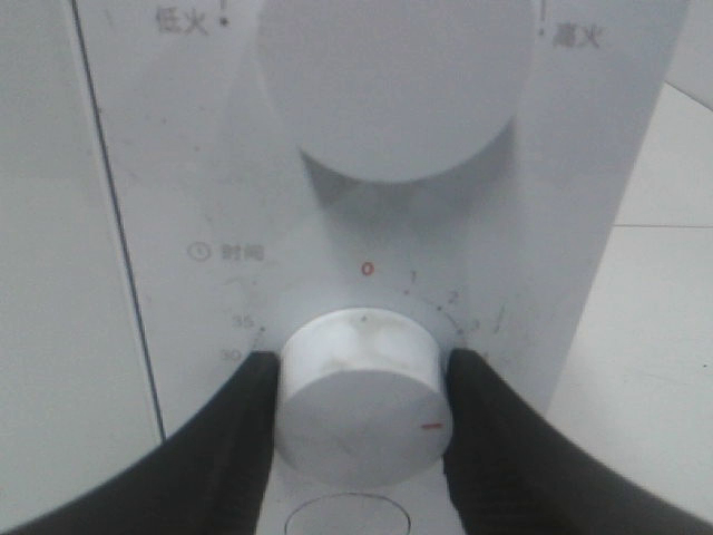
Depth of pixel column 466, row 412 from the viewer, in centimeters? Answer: 9.9
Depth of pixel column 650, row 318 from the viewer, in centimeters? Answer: 32.3
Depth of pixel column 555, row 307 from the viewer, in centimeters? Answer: 11.8
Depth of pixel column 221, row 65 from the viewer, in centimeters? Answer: 8.9
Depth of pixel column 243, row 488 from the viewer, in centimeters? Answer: 8.9
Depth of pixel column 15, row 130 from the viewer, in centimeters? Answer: 9.3
